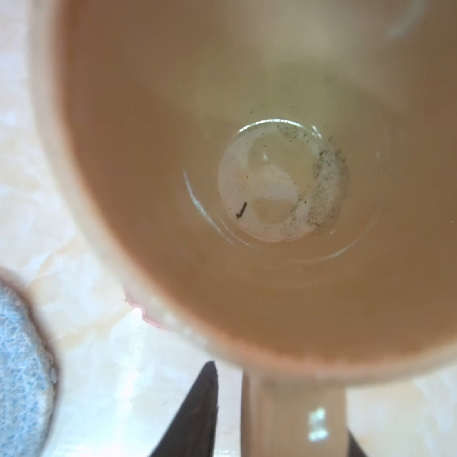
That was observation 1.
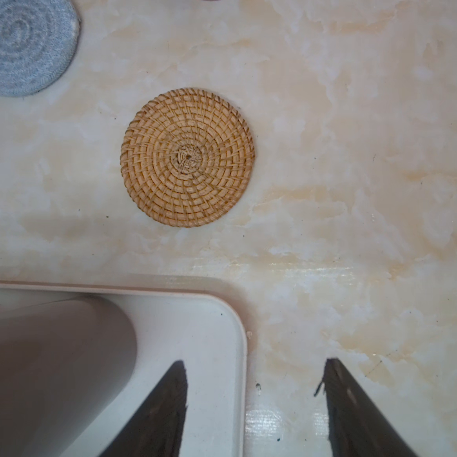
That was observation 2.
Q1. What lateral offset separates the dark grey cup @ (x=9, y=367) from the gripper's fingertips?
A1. 9.8 cm to the left

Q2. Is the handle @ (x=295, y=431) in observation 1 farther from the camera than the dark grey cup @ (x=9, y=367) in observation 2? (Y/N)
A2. N

